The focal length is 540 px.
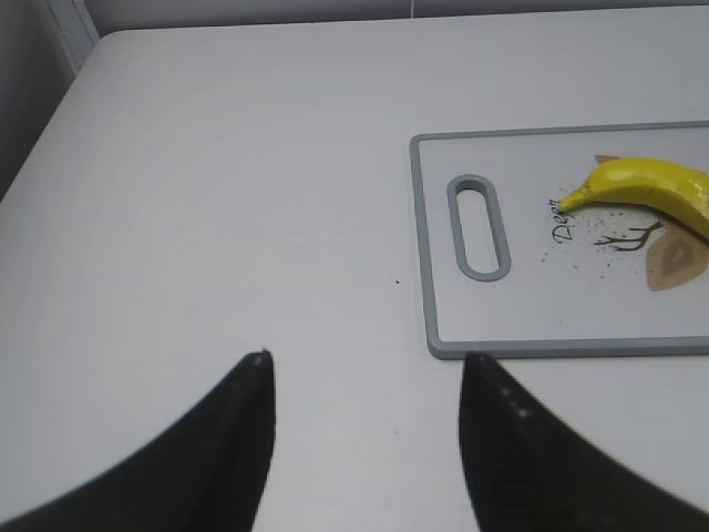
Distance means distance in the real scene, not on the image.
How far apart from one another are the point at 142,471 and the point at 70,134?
21.78 inches

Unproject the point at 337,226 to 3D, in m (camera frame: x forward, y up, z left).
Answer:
(0.449, 0.019, 0.017)

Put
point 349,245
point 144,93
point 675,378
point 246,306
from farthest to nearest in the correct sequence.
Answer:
point 144,93 → point 349,245 → point 246,306 → point 675,378

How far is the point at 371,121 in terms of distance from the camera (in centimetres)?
53.0

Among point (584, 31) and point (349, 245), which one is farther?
point (584, 31)

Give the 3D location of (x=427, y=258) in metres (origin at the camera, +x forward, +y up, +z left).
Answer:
(0.421, -0.007, -0.054)

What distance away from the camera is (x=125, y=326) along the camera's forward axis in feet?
1.313

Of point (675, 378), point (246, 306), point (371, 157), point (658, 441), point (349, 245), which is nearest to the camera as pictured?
point (658, 441)

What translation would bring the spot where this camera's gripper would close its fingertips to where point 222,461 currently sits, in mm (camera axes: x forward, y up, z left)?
(-34, -1, 23)

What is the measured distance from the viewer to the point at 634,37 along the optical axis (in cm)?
58.8

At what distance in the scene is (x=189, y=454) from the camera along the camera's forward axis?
7.9cm

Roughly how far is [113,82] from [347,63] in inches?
10.04

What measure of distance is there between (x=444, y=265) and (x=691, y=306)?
170 millimetres

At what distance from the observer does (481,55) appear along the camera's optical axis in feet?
1.920

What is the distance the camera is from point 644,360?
361mm

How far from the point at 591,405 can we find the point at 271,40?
0.506 metres

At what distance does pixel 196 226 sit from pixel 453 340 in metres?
0.233

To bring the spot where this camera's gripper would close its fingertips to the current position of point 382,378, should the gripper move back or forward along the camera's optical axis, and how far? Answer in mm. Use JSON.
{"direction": "forward", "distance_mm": 244}

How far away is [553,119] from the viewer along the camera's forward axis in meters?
0.514

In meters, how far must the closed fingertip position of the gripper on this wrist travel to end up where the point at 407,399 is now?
0.244

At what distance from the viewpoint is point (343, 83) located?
22.47 inches

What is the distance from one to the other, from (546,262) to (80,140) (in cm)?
44.9

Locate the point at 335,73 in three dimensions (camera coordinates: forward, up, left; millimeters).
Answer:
(583, 189, 24)

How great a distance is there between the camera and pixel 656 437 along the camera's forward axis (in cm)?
33.0

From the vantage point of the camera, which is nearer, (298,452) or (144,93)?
(298,452)

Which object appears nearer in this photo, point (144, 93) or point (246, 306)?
point (246, 306)

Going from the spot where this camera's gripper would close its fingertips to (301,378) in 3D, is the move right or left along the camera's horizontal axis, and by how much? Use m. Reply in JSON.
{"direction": "left", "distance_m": 0.040}
